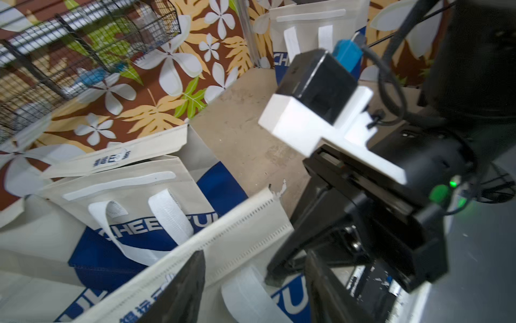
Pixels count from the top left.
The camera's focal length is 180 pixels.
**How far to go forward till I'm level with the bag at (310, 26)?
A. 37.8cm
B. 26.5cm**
A

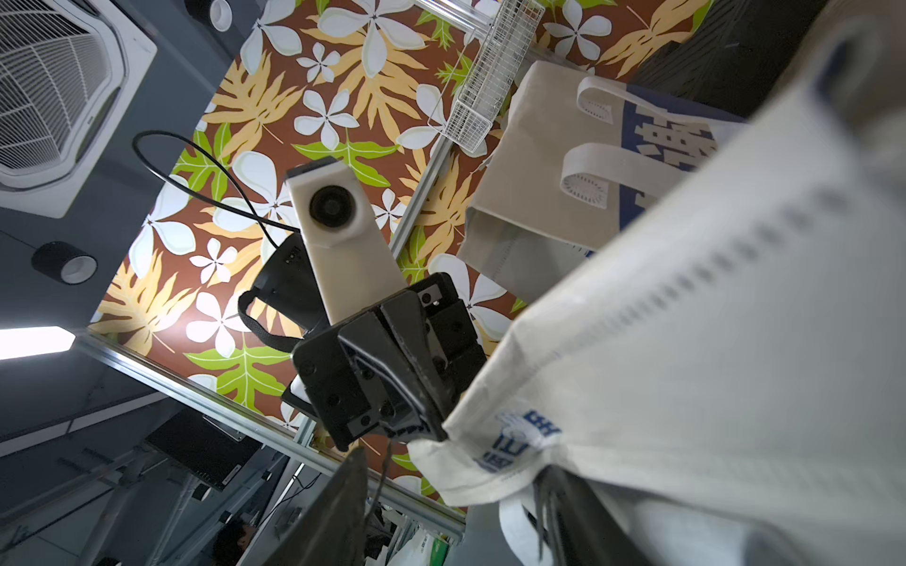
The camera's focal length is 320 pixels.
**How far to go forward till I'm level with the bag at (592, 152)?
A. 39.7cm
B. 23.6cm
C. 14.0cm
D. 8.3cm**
C

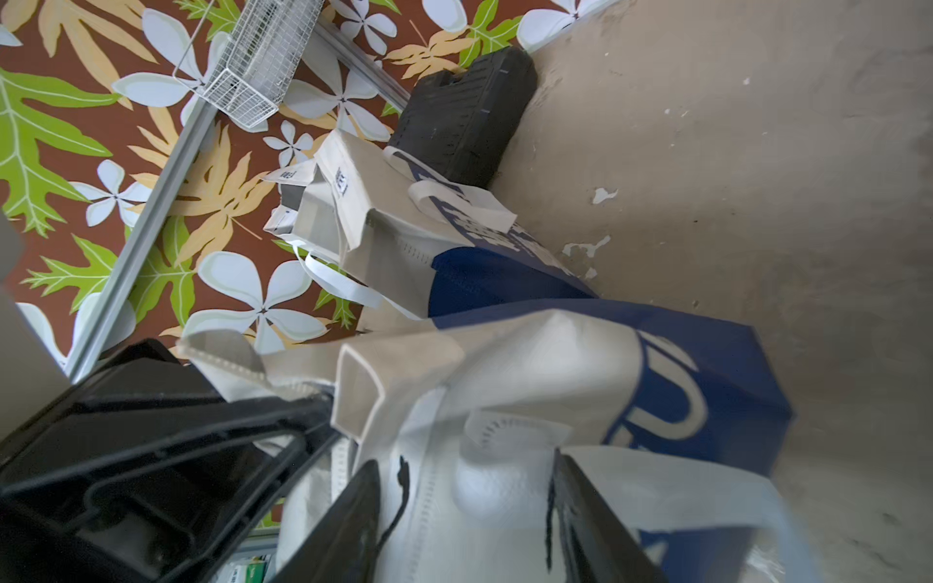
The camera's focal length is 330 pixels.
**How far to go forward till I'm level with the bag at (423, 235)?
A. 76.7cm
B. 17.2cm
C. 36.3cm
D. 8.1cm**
B

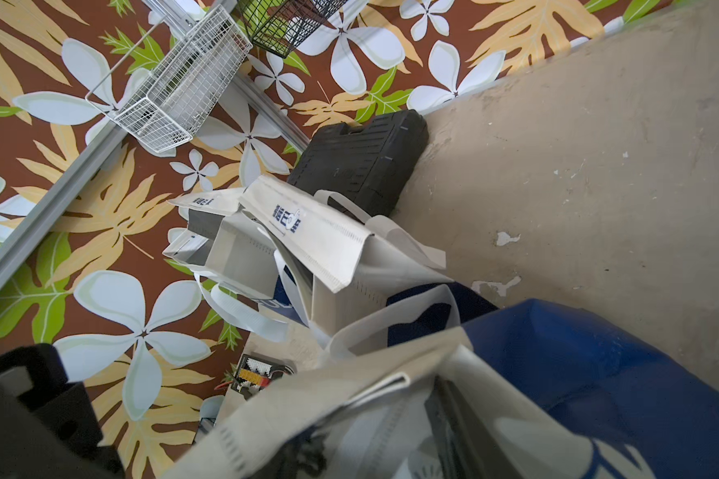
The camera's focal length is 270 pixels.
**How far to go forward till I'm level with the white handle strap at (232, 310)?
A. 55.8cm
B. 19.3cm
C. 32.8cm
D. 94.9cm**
B

